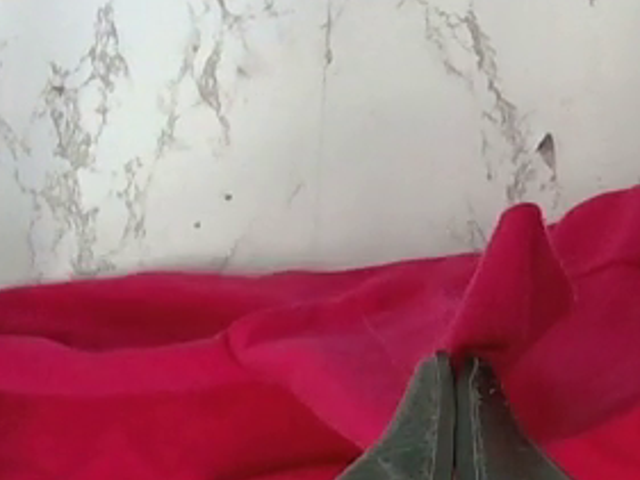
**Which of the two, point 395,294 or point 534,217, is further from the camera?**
Looks like point 395,294.

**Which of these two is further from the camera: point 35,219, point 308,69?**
Point 35,219 is the more distant one.

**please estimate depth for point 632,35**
About 331 millimetres from the camera.

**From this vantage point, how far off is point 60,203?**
Looks like 515 millimetres.

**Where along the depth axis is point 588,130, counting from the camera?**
Estimated at 337 millimetres.

